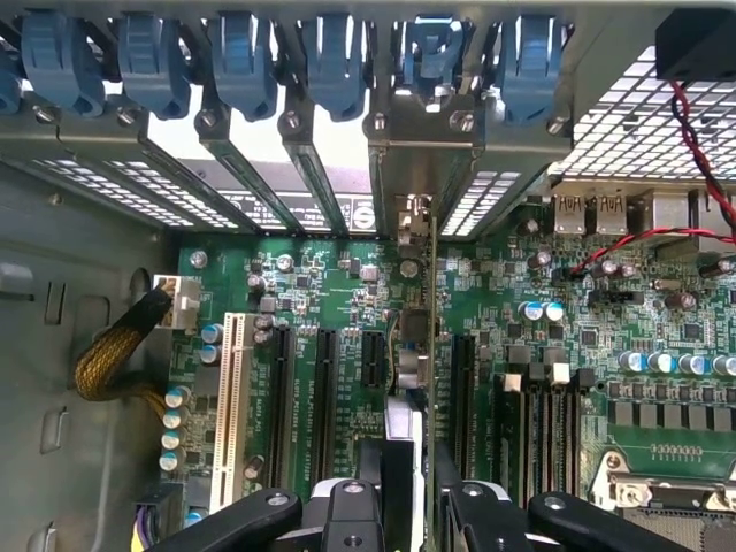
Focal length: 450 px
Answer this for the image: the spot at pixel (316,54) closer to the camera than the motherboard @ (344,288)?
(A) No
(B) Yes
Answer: B
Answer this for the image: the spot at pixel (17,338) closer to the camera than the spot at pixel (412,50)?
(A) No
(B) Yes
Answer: A
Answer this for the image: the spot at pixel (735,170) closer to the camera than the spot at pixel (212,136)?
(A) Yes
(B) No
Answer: B
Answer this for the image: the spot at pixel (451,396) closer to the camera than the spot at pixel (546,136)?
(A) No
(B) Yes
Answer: A
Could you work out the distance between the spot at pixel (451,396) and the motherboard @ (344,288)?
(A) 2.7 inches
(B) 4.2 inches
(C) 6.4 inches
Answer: A
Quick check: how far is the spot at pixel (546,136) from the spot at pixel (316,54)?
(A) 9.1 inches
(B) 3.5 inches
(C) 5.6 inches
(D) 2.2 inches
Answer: D
